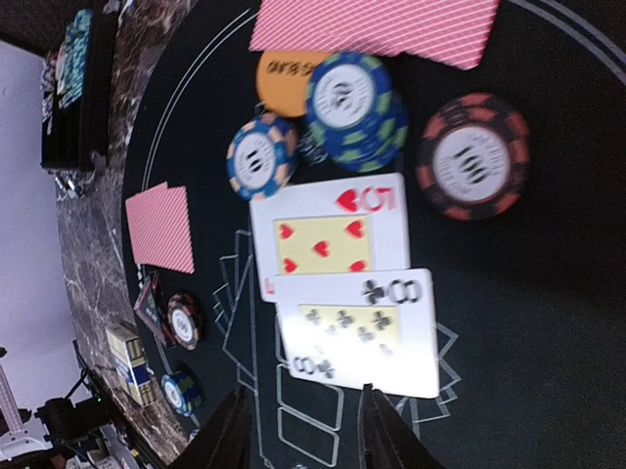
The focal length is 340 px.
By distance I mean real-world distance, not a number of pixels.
- straight-line distance the spot at (291, 61) to the spot at (54, 221): 68.1 cm
- straight-line distance the spot at (147, 239) to the spot at (176, 40): 16.9 cm
- straight-line distance the spot at (288, 231) to the spot at (434, 418): 12.0 cm
- deeper of the spot at (566, 131) and the spot at (147, 239): the spot at (147, 239)
- distance from camera to the spot at (54, 221): 57.9 cm
